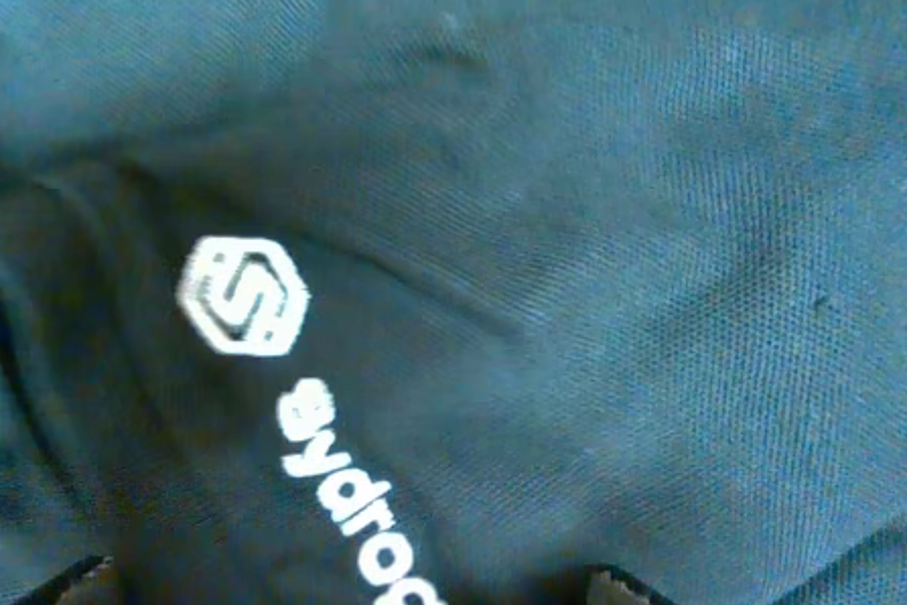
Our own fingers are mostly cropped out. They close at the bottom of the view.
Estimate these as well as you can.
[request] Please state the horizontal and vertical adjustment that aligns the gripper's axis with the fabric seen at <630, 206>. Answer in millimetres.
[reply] Right 40 mm / up 50 mm.
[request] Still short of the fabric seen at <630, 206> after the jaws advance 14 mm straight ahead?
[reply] Yes.
